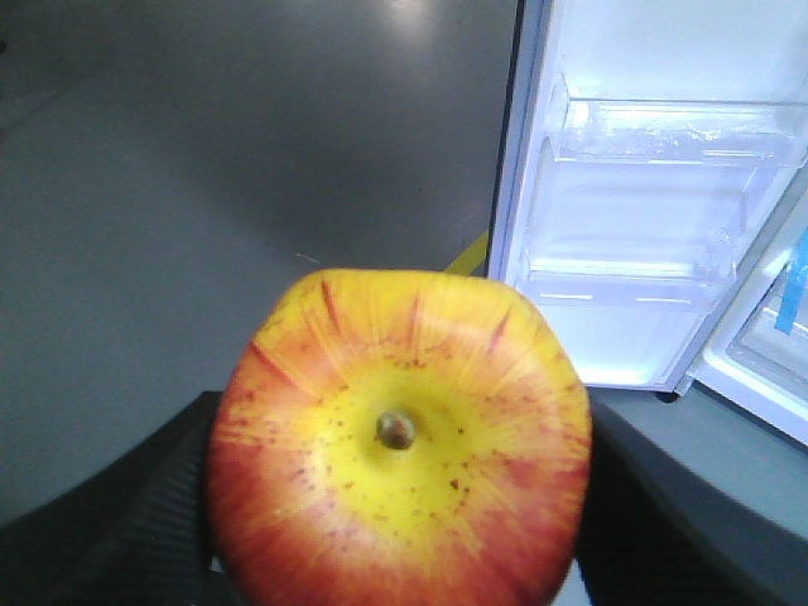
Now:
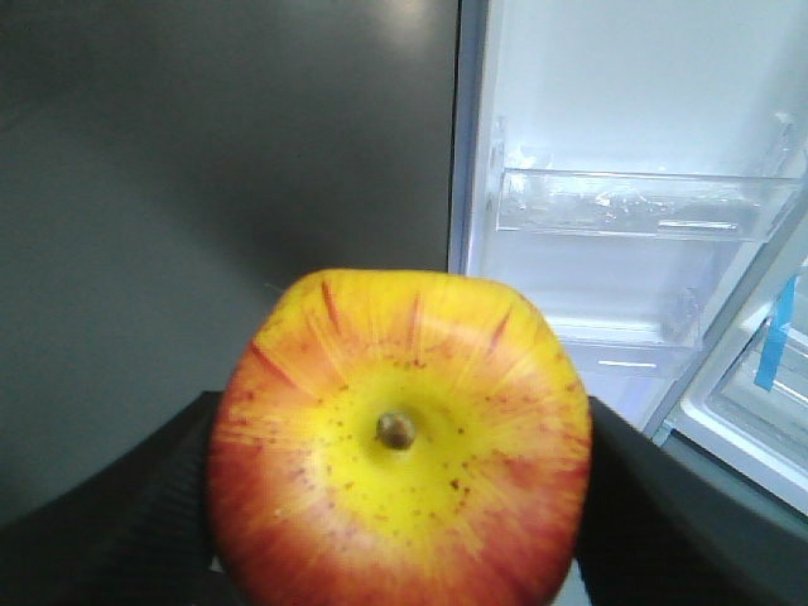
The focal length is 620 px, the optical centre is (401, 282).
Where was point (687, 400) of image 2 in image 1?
[709, 350]
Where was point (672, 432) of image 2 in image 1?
[693, 383]
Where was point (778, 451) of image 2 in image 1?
[795, 394]
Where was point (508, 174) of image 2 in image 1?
[573, 104]
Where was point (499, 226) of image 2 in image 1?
[558, 158]
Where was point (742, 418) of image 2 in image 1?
[761, 365]
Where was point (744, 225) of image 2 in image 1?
[779, 153]
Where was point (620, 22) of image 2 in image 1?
out of view
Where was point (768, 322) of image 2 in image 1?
[788, 267]
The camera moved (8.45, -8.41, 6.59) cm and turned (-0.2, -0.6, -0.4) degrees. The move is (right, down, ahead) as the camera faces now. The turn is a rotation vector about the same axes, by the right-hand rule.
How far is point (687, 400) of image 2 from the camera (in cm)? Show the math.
Match in image 1: (709, 350)
Lens distortion: small
With the camera's turn undone = (709, 350) rotated by (0.2, 0.6, 0.4) degrees = (717, 350)
Shift in y = 350 − 400 = -50 px
Pixels from centre = 350 − 282 = 68 px
Depth = (focal length × move down − pixels from centre × move ahead) ÷ shift = (620 × (-8.41) − 68 × 6.59) ÷ (-50) = (-5214.2 − 448.12) ÷ (-50) = -5662.32 ÷ (-50) = 113.2 cm
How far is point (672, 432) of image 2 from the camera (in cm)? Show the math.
Match in image 1: (693, 383)
Lens distortion: small
With the camera's turn undone = (693, 383) rotated by (0.2, 0.6, 0.4) degrees = (700, 383)
Shift in y = 383 − 432 = -49 px
Pixels from centre = 383 − 282 = 101 px
Depth = (focal length × move down − pixels from centre × move ahead) ÷ shift = (620 × (-8.41) − 101 × 6.59) ÷ (-49) = (-5214.2 − 665.59) ÷ (-49) = -5879.79 ÷ (-49) = 120.0 cm
